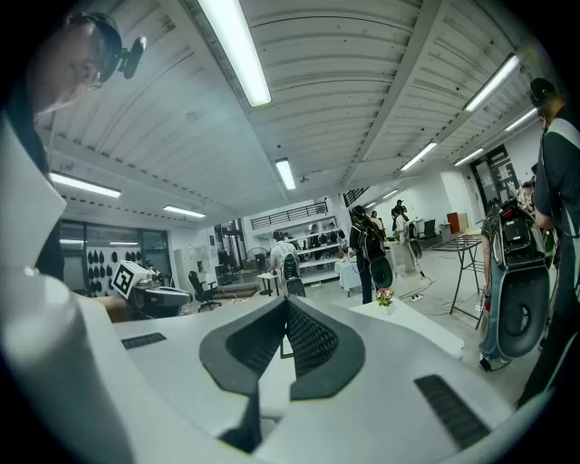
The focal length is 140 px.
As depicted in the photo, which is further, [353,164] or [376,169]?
[376,169]

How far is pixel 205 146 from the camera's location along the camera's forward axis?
165.7 centimetres

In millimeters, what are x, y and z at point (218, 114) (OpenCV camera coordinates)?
(-862, -1394, 1236)

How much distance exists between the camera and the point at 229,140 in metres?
1.701

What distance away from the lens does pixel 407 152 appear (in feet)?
8.899

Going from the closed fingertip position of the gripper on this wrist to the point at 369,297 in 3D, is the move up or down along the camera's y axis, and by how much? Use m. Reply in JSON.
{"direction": "down", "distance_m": 0.981}

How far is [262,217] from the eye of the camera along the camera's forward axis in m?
4.509

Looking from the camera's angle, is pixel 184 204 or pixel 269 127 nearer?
pixel 269 127

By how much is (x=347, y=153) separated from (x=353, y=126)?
2.853ft

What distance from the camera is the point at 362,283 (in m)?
1.895

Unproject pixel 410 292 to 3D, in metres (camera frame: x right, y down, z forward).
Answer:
(2.153, 1.117, 1.871)

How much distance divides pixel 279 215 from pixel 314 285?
2477mm

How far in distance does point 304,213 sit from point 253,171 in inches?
90.85

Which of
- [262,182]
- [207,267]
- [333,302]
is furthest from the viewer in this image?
[207,267]

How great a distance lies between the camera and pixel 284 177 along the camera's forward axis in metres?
2.496

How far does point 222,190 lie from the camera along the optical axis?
308.9 centimetres

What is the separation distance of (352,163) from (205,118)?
3.057 m

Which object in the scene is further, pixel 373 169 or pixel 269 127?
pixel 373 169

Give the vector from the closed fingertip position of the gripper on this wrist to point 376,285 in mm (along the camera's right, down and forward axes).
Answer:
(1224, 722, 1569)

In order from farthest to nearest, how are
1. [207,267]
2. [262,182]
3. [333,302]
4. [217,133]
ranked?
[207,267]
[262,182]
[333,302]
[217,133]

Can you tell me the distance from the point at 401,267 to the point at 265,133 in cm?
414.1

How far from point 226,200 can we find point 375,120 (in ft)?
12.987

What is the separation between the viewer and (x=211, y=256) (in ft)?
14.181

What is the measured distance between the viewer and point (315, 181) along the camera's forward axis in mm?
3919

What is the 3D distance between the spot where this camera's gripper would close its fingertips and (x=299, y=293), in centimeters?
236.3

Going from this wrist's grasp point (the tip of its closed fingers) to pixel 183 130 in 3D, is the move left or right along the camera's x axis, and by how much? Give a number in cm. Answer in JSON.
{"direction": "left", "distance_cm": 136.2}

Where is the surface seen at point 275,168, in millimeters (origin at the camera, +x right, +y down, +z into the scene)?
(-297, -1266, 2623)
